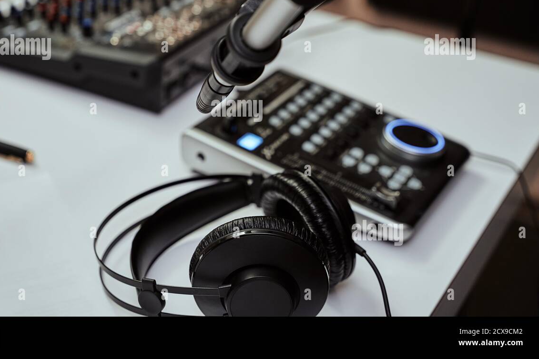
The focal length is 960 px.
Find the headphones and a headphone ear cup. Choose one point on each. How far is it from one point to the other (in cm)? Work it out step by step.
Headphones: pixel (245, 246), depth: about 75.4 cm
Headphone ear cup: pixel (261, 226), depth: about 75.7 cm
Difference in the image plane: about 2.1 cm
Depth difference = 75.7 - 75.4 = 0.3 cm
Total distance = sqrt(difference in the image plane^2 + depth difference^2) = sqrt(2.1^2 + 0.3^2) = 2.1 cm
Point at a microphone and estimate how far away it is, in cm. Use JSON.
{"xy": [278, 10], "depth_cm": 61.1}
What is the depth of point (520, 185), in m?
1.065
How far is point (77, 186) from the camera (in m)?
0.971
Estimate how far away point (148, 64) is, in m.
1.064
